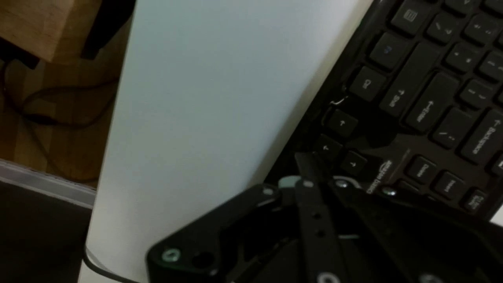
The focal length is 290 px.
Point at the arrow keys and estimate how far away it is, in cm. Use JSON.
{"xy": [340, 122], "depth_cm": 19.0}
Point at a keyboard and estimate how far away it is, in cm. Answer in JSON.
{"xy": [422, 113], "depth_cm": 18.1}
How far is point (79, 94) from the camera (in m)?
1.05
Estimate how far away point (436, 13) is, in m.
0.18
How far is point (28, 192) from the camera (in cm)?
99.5
